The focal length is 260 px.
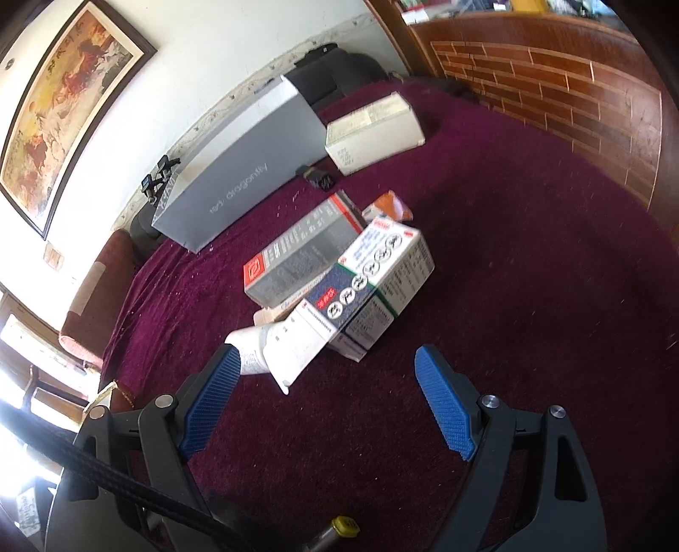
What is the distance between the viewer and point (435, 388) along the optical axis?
87 millimetres

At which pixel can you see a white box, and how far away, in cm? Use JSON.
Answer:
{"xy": [374, 132], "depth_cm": 22.8}

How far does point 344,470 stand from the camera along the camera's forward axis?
109mm

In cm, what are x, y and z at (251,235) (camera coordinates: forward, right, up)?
(31.2, -9.3, 5.3)

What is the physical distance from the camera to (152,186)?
4.177 feet

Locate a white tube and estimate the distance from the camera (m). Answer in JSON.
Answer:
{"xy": [255, 353], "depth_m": 0.155}

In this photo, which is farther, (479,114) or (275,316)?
(479,114)

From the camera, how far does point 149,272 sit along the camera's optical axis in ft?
1.895

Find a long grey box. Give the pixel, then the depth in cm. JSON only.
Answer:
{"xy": [238, 183], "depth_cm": 31.5}

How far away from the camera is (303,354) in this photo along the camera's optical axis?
0.128 m

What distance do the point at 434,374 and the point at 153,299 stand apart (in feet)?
1.636

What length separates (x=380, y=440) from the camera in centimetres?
11.1

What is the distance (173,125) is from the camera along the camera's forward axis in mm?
1166

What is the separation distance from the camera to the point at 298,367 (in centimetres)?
12.6

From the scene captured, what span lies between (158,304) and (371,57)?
1.471m

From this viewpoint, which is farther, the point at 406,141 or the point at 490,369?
the point at 406,141

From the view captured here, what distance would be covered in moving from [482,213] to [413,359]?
0.107 metres

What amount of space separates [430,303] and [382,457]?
8.7 centimetres

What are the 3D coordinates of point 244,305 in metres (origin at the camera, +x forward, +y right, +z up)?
(0.238, -0.078, -0.025)

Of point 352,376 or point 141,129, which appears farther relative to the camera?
point 141,129
